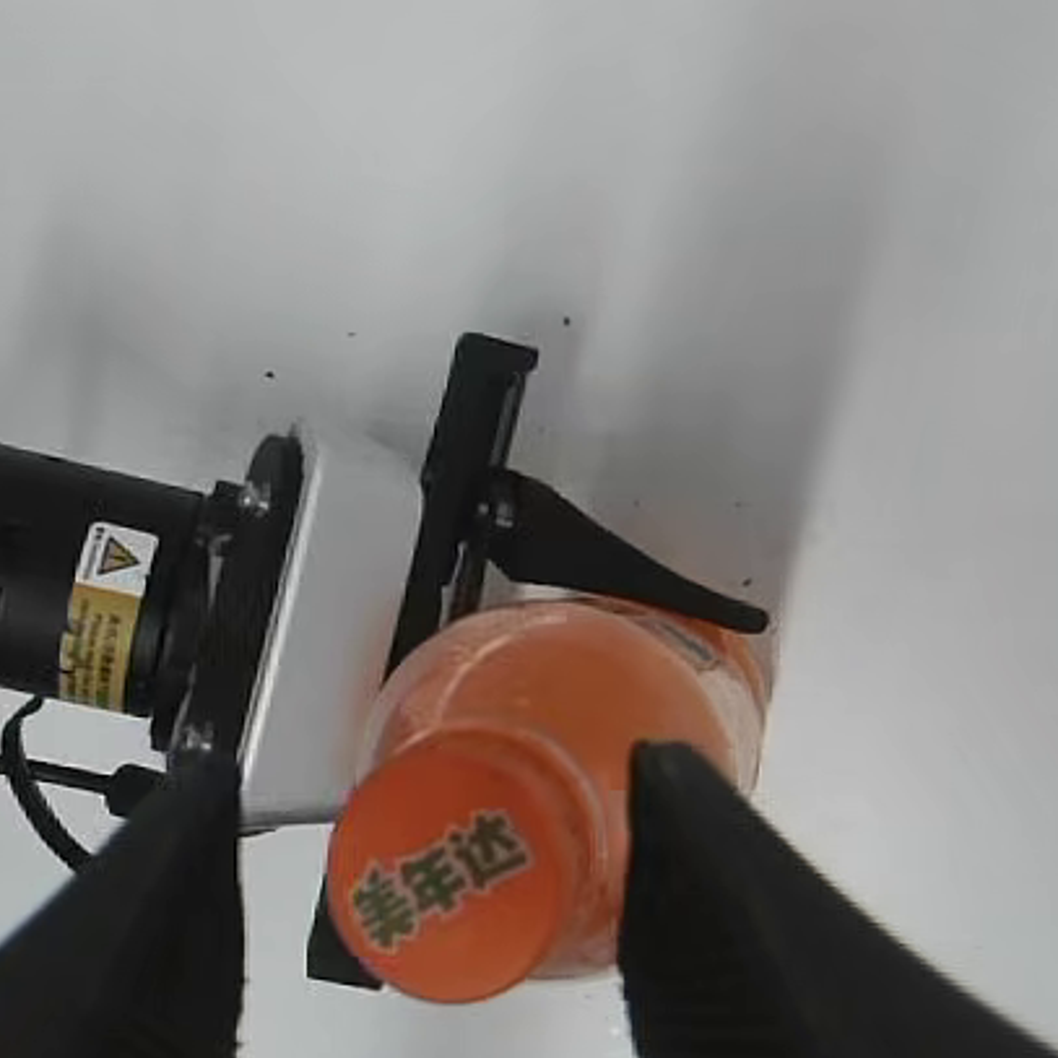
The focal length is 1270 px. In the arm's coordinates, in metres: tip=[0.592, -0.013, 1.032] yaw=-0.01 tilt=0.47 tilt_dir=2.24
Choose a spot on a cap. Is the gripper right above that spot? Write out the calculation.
Cap: pixel (443, 898)
Where the gripper would land: (488, 795)
Gap right in the picture ≈ -0.005 m
Gap up in the picture ≈ -0.012 m
Picture right, in the arm's axes = (cos(yaw), sin(yaw)) = (cos(-0.01), sin(-0.01)) = (1.000, -0.010)
Picture up, in the arm's axes = (-sin(yaw), cos(yaw)) = (0.010, 1.000)
Move = gap right × picture right + gap up × picture up = -0.005 × (1.000, -0.010) + (-0.012) × (0.010, 1.000) = (-0.005, -0.012) m
Goal = tip + move = (0.592, -0.013) + (-0.005, -0.012) = (0.587, -0.025) m
Length of the move = √((-0.005)² + (-0.012)²) = 0.013 m
Lined up (within 0.02 m)? 0.013 < 0.02, so yes
